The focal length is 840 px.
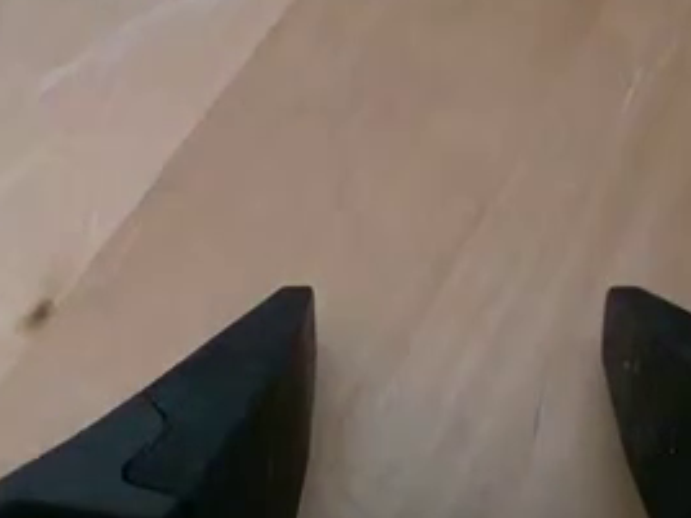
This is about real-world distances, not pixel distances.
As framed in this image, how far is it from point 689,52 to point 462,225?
0.159ft

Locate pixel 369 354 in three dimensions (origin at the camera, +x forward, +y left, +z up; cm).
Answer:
(11.6, -0.3, -1.3)

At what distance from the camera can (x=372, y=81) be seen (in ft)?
0.439

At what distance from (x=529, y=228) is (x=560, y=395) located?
0.97 inches

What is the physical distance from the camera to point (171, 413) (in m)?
0.074

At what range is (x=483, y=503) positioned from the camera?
0.353 ft

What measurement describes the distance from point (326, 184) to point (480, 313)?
0.030 m

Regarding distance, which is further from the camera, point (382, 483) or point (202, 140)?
point (202, 140)

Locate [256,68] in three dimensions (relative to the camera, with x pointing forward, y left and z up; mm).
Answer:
(137, 15, 32)

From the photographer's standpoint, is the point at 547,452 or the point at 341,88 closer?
the point at 547,452

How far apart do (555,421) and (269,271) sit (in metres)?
0.045

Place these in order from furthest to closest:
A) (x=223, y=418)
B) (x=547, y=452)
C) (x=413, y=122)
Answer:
1. (x=413, y=122)
2. (x=547, y=452)
3. (x=223, y=418)

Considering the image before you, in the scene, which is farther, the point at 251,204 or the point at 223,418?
the point at 251,204

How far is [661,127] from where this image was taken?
12.6cm

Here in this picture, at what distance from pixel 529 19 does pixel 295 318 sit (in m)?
0.071

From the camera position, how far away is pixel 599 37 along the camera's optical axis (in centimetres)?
13.3

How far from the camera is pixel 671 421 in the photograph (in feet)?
0.279

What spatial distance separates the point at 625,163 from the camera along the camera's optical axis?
4.89 inches

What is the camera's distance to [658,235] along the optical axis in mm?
119

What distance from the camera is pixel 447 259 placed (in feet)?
0.396

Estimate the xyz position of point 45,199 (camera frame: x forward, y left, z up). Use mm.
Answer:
(130, 46, 9)

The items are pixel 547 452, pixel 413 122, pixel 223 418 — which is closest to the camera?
pixel 223 418
